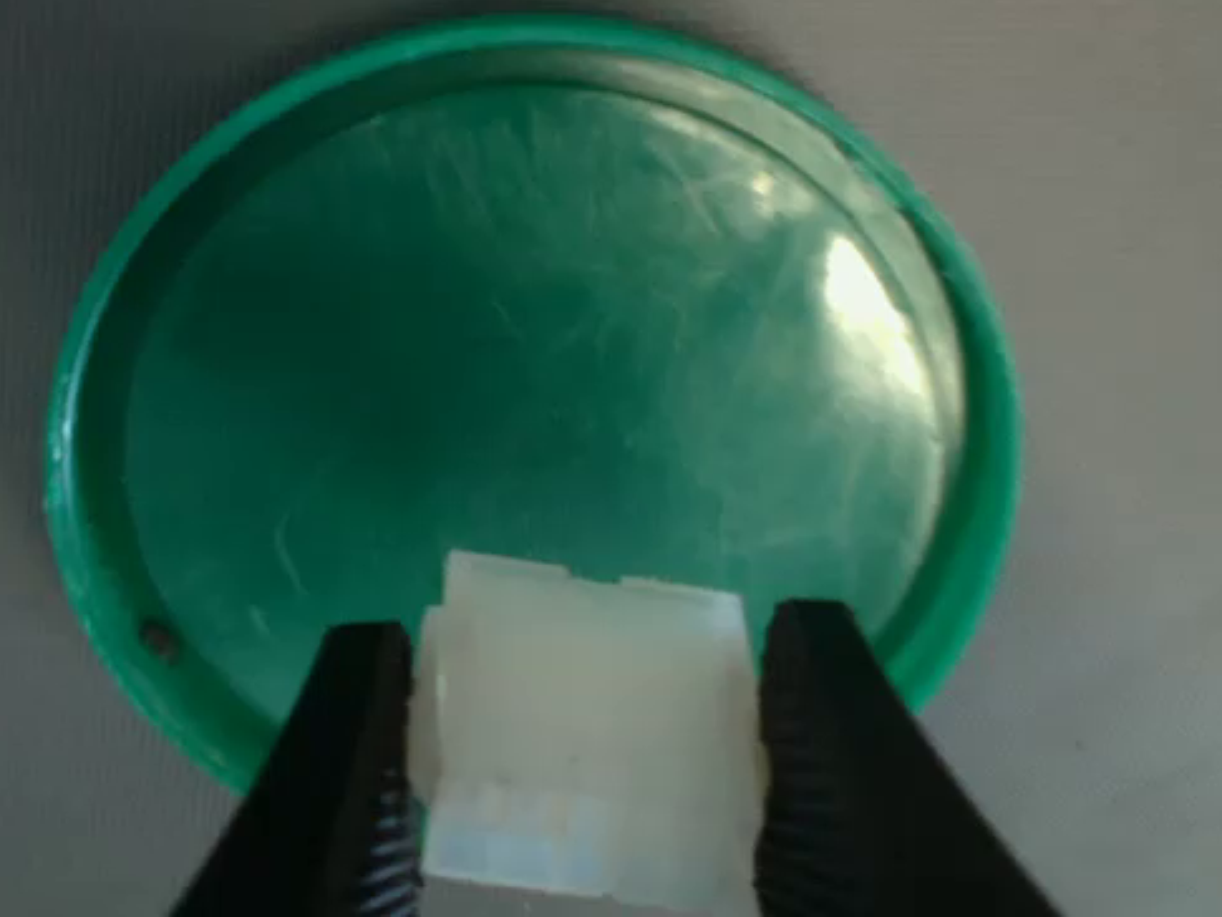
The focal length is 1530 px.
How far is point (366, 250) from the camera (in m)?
0.138
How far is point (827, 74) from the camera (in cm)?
13.6
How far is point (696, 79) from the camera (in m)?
0.133
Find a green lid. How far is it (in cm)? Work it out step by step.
Position in the image: (537, 162)
Edges: (48, 440), (1002, 330)
Span in the image = sqrt((1002 - 48)^2 + (440 - 330)^2) = 960 px
Physical span ≈ 8.8 cm
Distance = focal length * physical span / span in the image = 1530 * 8.8 / 960 = 14.0 cm
